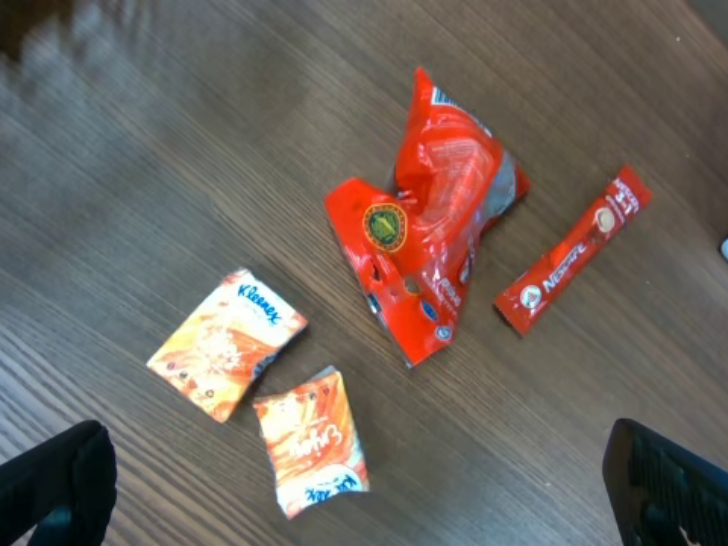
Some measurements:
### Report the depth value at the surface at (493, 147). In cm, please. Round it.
28

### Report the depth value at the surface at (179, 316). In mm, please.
286

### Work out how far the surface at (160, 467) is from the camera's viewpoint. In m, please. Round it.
0.28

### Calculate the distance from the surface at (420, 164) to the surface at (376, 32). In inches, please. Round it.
4

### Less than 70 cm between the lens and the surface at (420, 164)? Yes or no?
Yes

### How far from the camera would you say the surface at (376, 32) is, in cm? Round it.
33

